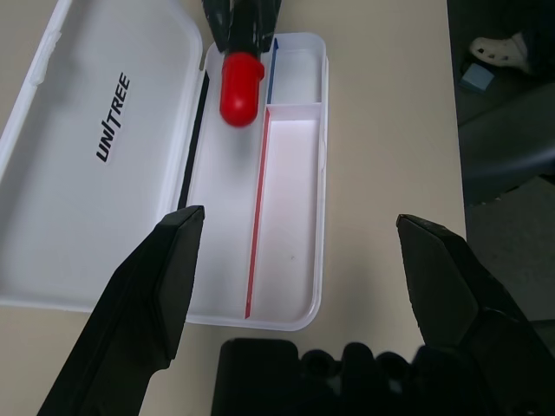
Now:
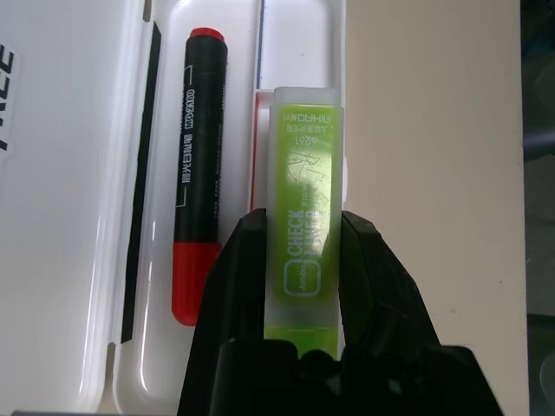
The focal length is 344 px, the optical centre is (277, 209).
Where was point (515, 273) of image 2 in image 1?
[452, 219]
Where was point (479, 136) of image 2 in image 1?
[423, 130]
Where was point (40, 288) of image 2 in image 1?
[126, 209]
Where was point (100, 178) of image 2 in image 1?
[165, 156]
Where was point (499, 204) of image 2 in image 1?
[439, 173]
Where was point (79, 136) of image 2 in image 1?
[156, 129]
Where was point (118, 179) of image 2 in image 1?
[176, 159]
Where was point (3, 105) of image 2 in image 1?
[121, 104]
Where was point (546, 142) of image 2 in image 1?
[527, 165]
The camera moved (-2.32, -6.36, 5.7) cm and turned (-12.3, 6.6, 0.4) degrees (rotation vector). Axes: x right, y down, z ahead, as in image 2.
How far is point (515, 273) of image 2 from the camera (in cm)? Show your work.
In image 1: (452, 219)
Lens distortion: small
Corrected for the turn = (452, 219) rotated by (12.3, -6.6, -0.4) degrees = (407, 145)
Shift in y = 145 − 273 = -128 px
Pixels from centre = 145 − 209 = -64 px
Depth = (focal length × move down − pixels from centre × move ahead) ÷ shift = (344 × (-6.36) − (-64) × 5.7) ÷ (-128) = (-2187.84 − (-364.8)) ÷ (-128) = -1823.04 ÷ (-128) = 14.2 cm
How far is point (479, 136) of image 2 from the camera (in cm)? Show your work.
In image 1: (423, 130)
Lens distortion: small
Corrected for the turn = (423, 130) rotated by (12.3, -6.6, -0.4) degrees = (386, 51)
Shift in x = 386 − 479 = -93 px
Pixels from centre = 386 − 277 = 109 px
Depth = (focal length × move right − pixels from centre × move ahead) ÷ shift = (344 × (-2.32) − 109 × 5.7) ÷ (-93) = (-798.08 − 621.3) ÷ (-93) = -1419.38 ÷ (-93) = 15.3 cm
